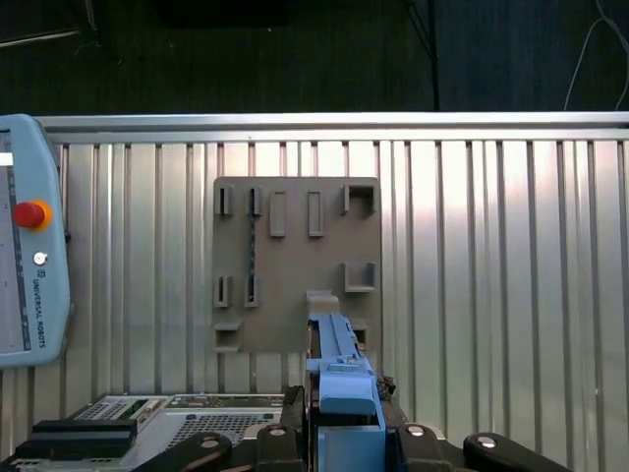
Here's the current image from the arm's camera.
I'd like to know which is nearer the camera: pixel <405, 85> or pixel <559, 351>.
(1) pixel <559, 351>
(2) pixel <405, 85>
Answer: (1)
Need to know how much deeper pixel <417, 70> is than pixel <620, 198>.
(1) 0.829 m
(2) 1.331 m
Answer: (1)
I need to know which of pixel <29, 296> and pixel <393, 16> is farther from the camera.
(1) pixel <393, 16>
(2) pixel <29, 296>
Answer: (1)
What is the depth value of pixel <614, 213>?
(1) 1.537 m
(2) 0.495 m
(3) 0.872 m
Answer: (2)
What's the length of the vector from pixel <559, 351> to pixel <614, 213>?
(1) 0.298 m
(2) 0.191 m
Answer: (2)
